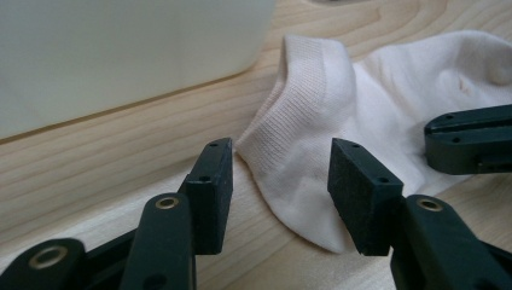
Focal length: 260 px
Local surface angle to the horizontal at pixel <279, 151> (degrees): 32 degrees
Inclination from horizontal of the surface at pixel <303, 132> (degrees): 51 degrees
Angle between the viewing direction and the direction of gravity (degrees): 31 degrees
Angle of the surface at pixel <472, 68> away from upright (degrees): 27 degrees
